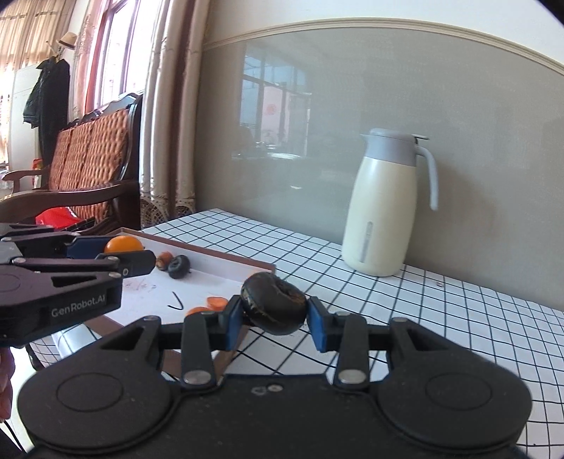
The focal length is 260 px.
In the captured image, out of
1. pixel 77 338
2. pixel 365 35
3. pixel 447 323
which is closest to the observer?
pixel 77 338

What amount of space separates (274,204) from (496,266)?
59.8cm

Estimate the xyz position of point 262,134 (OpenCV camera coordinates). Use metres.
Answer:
(-0.038, -0.288, 0.683)

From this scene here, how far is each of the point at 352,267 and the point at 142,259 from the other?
0.414 metres

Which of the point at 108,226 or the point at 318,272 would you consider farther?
the point at 108,226

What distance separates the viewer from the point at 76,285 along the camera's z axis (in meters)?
0.092

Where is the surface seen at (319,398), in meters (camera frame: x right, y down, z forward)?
(0.010, 0.035, 0.050)

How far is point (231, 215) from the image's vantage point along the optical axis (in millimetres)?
749

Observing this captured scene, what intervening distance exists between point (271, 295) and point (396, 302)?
0.350 metres

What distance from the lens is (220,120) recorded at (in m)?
0.744

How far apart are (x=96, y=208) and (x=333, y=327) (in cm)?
109.4

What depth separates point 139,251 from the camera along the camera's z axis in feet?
0.569

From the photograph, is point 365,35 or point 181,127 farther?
point 181,127

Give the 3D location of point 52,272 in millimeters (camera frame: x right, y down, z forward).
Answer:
(-109, 16, 92)

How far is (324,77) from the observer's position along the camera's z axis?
54.7 cm

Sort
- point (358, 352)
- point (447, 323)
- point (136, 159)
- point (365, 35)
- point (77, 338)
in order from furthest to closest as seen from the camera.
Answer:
point (136, 159) > point (365, 35) > point (447, 323) > point (77, 338) > point (358, 352)

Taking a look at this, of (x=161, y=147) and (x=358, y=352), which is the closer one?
(x=358, y=352)

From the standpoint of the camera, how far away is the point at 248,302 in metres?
0.129

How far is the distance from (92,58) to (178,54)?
149.0 cm

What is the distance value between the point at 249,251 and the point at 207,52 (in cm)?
70.0

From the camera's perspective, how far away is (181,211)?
0.813 m

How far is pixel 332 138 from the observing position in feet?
1.912

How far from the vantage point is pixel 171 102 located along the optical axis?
0.682 metres
